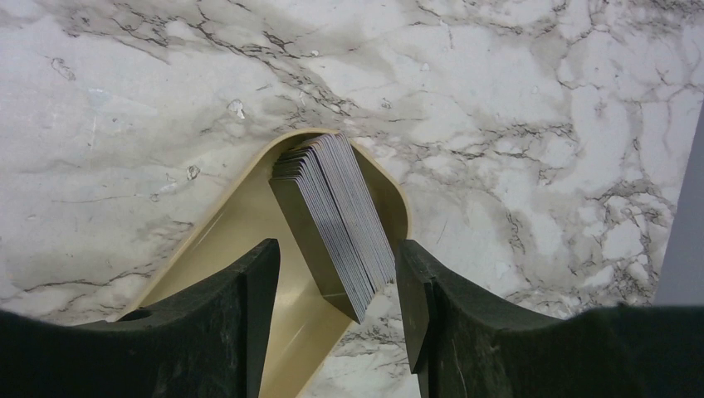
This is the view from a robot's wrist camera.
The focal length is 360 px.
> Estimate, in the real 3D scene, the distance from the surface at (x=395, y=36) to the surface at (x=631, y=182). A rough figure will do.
Roughly 28 centimeters in a straight line.
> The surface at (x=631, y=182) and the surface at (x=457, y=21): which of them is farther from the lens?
Farther: the surface at (x=631, y=182)
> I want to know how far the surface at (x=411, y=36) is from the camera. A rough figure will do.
That's 25 centimeters.
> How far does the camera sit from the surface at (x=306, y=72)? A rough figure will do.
It's about 22 centimeters away.
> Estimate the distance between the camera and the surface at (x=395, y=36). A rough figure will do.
Roughly 24 centimeters.
